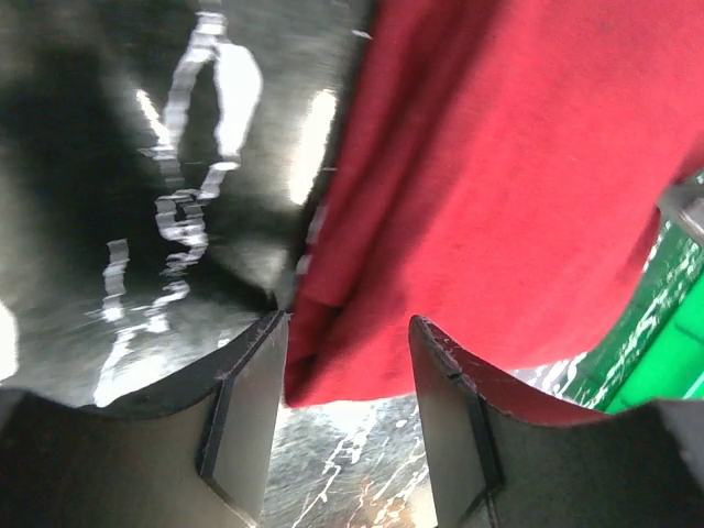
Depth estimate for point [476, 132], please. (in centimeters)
approximately 12.1cm
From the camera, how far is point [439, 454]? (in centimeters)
approximately 9.8cm
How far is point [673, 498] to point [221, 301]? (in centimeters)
approximately 12.6cm
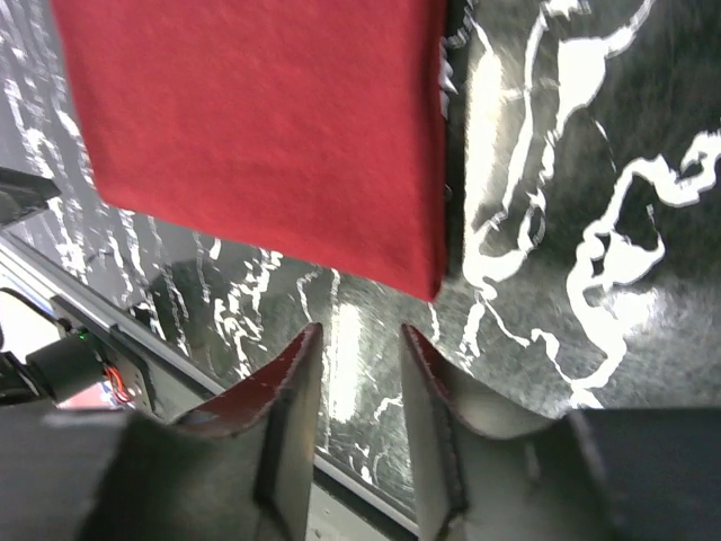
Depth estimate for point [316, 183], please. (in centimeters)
approximately 19.6cm
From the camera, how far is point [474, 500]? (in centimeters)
approximately 6.1cm
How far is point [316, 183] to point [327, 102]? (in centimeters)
approximately 3.5cm
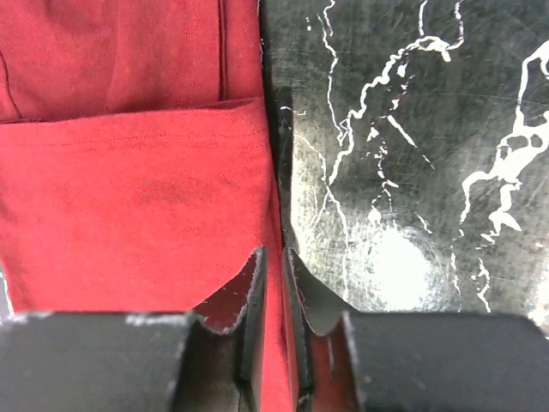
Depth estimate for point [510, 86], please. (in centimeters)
approximately 13.4cm
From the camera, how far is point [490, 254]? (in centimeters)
approximately 16.0cm
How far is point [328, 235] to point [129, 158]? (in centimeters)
approximately 12.4cm
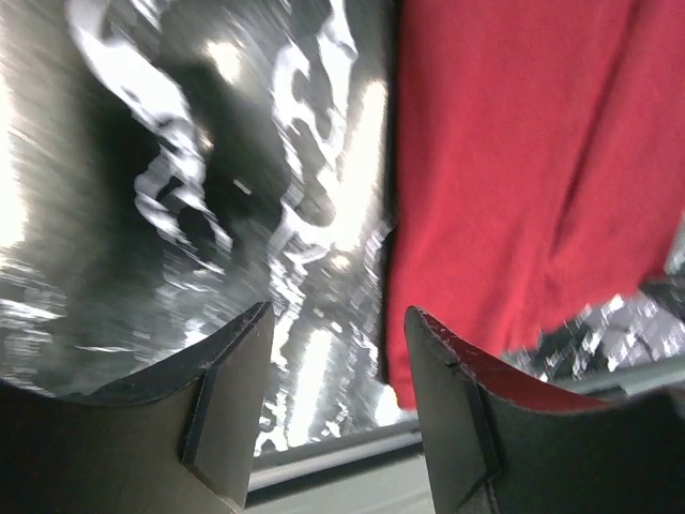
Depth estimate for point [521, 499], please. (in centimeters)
approximately 6.0cm
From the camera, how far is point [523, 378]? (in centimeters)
approximately 8.4cm
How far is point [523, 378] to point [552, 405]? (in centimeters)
approximately 2.1cm
